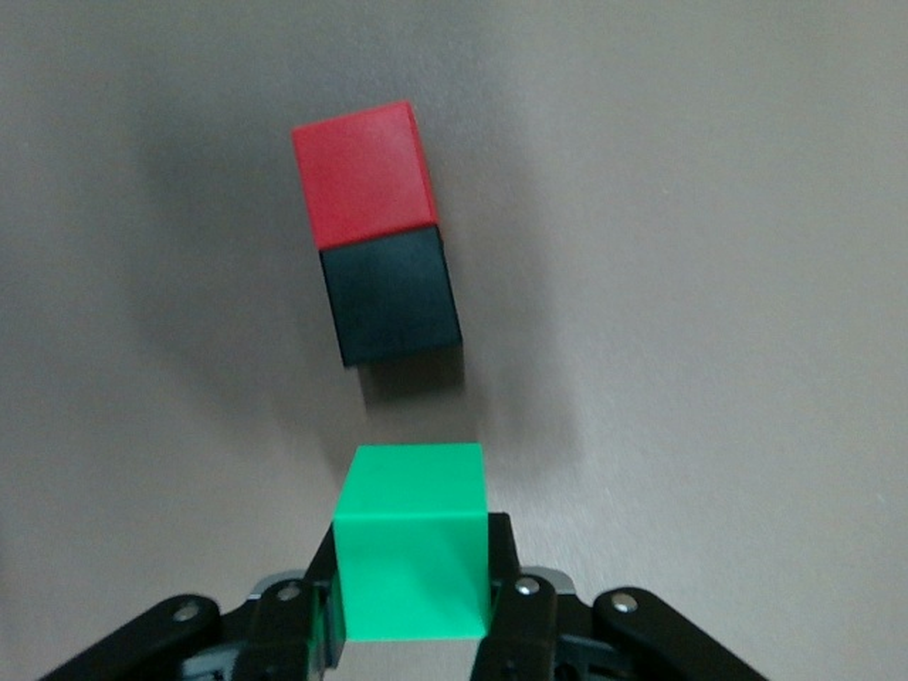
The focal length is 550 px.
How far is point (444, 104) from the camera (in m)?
0.186
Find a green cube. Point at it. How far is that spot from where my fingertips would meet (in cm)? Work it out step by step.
Where the fingertips would meet: pixel (421, 542), depth ≈ 16.4 cm
Green cube: pixel (412, 517), depth ≈ 12.1 cm
Forward = object depth - fingertip depth = 12.1 - 16.4 = -4.3 cm
Right of the fingertips ≈ 0.1 cm
Down from the fingertips ≈ -2.1 cm
Distance = √(forward² + right² + down²) = √((-4.3)² + 0.1² + (-2.1)²) = 4.8 cm
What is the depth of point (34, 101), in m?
0.187
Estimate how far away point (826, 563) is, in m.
0.189
